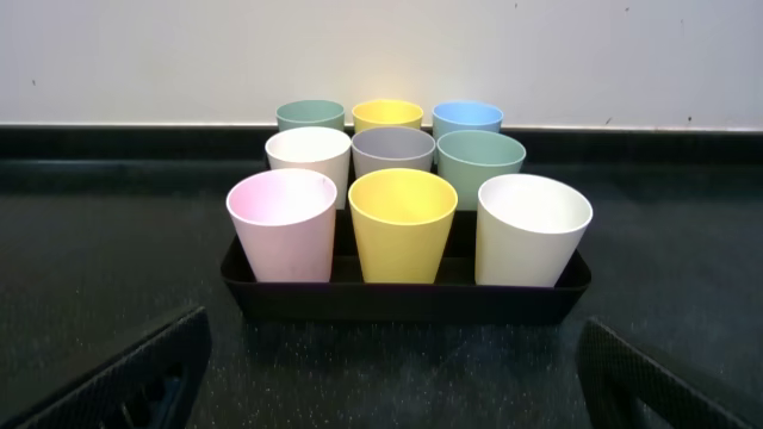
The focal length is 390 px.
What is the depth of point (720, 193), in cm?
44.7
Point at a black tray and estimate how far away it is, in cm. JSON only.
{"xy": [457, 302], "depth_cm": 26.3}
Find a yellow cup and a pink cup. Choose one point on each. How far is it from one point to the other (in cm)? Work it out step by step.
Yellow cup: at (403, 200), depth ≈ 29.6 cm
Pink cup: at (279, 203), depth ≈ 28.8 cm
Gap in the image plane ≈ 9.3 cm
Depth gap = 29.6 − 28.8 = 0.8 cm
Distance = √(gap in the image plane² + depth gap²) = √(9.3² + 0.8²) = 9.3 cm
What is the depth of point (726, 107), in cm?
47.2
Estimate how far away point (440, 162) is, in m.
0.33
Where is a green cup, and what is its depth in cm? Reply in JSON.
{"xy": [308, 107], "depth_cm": 42.6}
